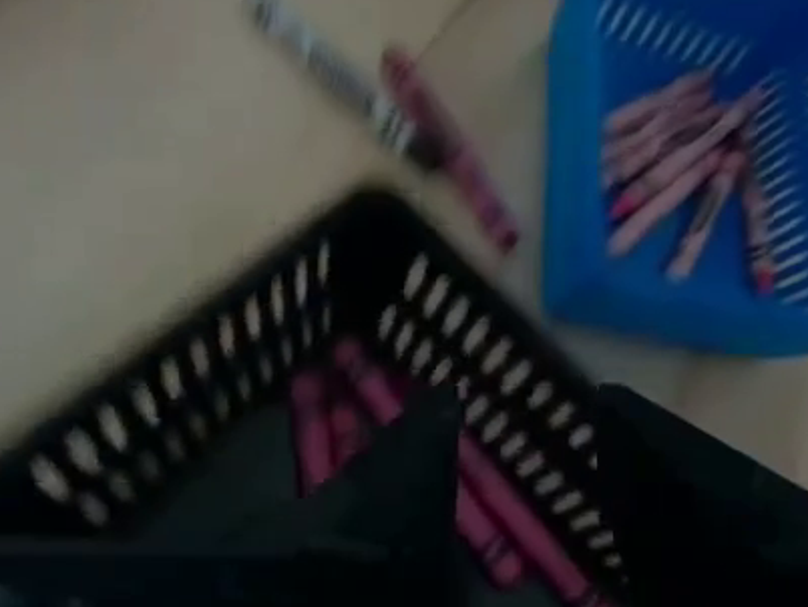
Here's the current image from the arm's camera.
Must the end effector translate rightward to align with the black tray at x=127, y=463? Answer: No
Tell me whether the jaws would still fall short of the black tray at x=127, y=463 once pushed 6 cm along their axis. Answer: No
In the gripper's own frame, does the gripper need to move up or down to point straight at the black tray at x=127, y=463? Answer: Down
